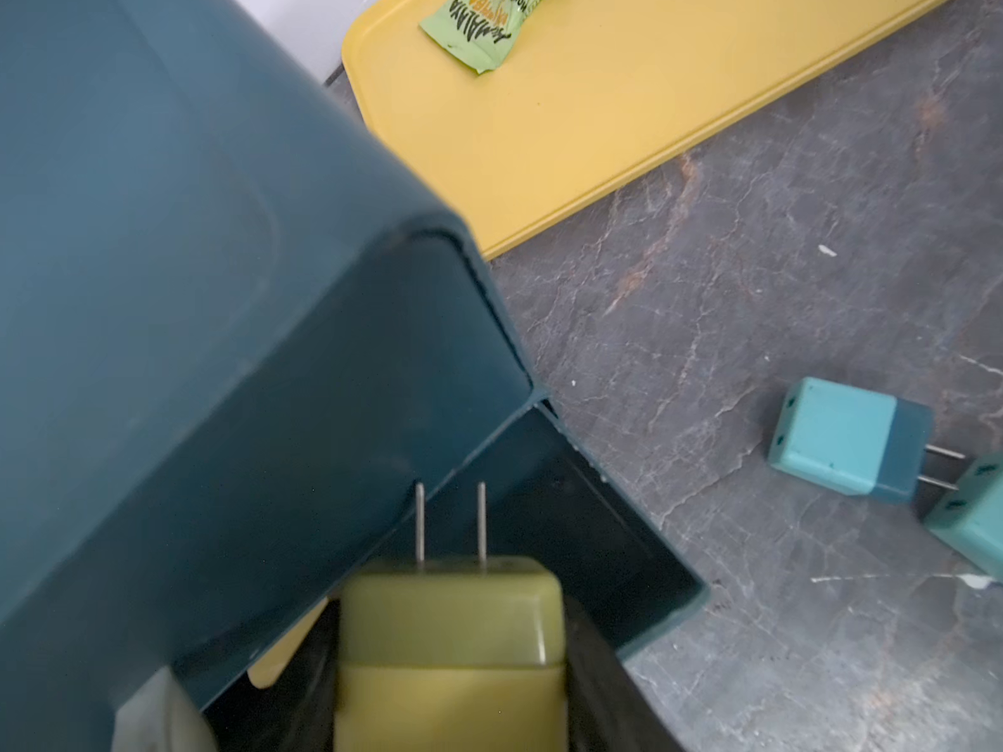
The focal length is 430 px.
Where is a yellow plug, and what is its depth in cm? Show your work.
Location: (450, 623)
Edge pixels: (339, 618), (564, 618)
Size in pixels = 564 - 339 = 225 px
Physical size: about 4.0 cm
Distance from the camera = focal length * physical size / size in pixels = 430 * 4.0 / 225 = 7.6 cm
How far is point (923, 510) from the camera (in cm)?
18.8
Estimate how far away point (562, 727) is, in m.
0.07
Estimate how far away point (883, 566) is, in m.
0.19
